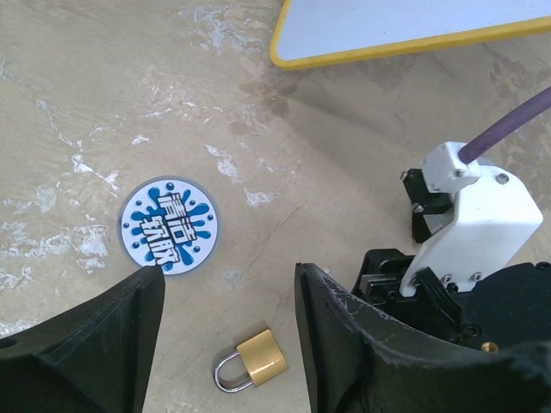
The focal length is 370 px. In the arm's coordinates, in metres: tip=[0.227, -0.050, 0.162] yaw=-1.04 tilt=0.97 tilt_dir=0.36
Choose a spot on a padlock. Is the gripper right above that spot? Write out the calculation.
Padlock: at (258, 352)
Where the gripper would land: (203, 266)
Error right in the picture ≈ 0.051 m
Error up in the picture ≈ -0.069 m
Picture right, in the arm's axes = (cos(yaw), sin(yaw)) = (cos(-1.04), sin(-1.04)) = (0.506, -0.862)
Picture up, in the arm's axes = (-sin(yaw), cos(yaw)) = (0.862, 0.506)
Move = error right · picture right + error up · picture up = 0.051 · (0.506, -0.862) + (-0.069) · (0.862, 0.506) = (-0.034, -0.079) m
Goal = tip + move = (0.227, -0.050) + (-0.034, -0.079) = (0.193, -0.129) m
Length of the move = √((-0.034)² + (-0.079)²) = 0.086 m
Lined up (within 0.02 m)? 0.086 ≥ 0.02, so no
